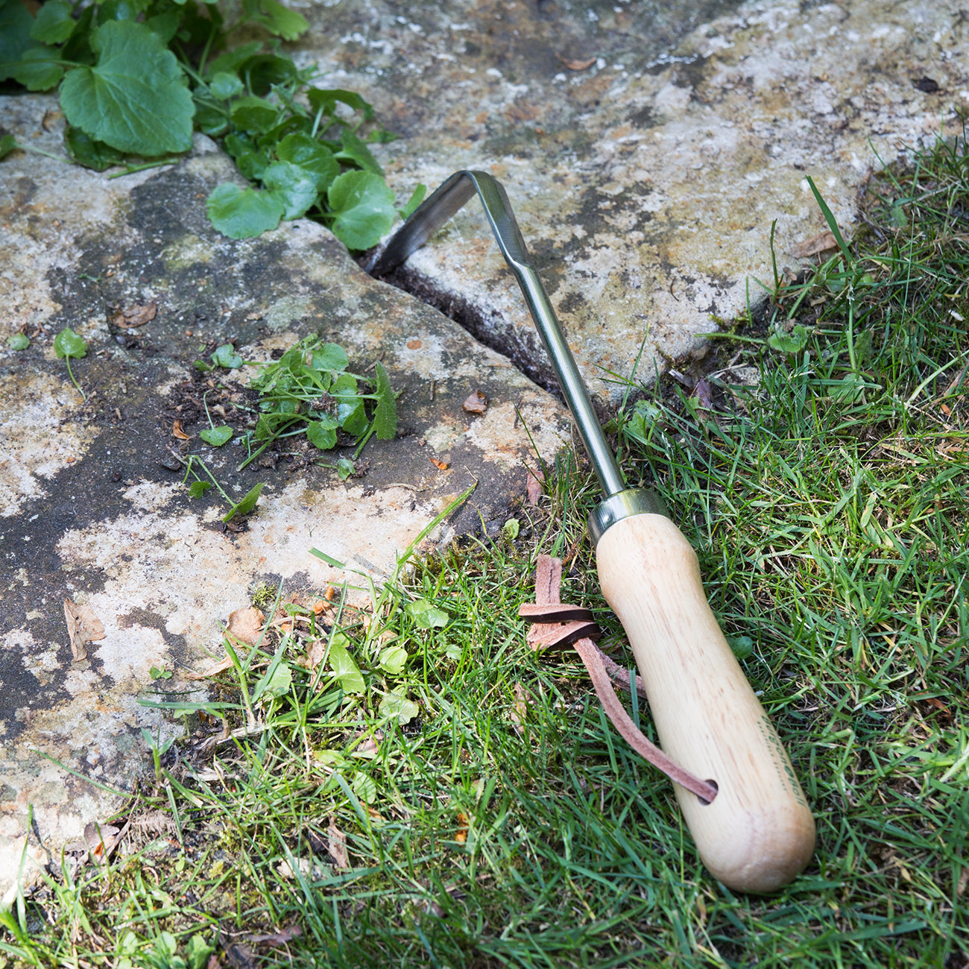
Input: What distance separates the leather loop located at (596, 668) from the camera? Answer in cm.
Output: 40.5 centimetres from the camera.
Input: Depth estimate for the weeding tool located at (660, 607), please. Answer in cm.
Output: About 38.0 centimetres.
Input: Give me the range from the camera to the round green leaf located at (131, 92). Answer in cm.
Output: Maybe 54.5 centimetres.
